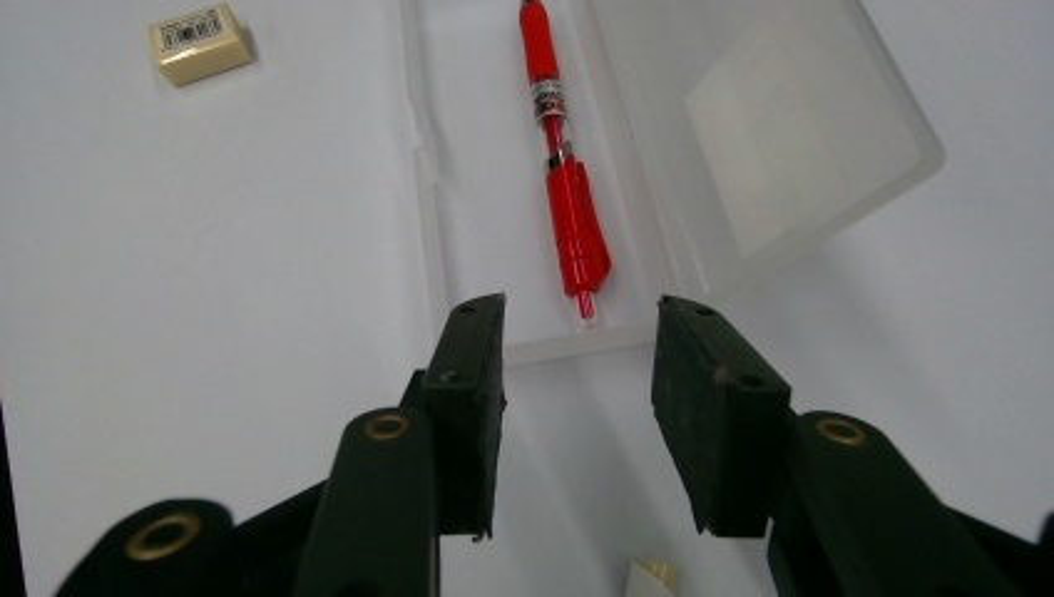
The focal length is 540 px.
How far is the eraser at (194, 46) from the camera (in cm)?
20.1
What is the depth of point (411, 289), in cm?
18.1
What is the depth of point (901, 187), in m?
0.102
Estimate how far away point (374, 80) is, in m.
0.216
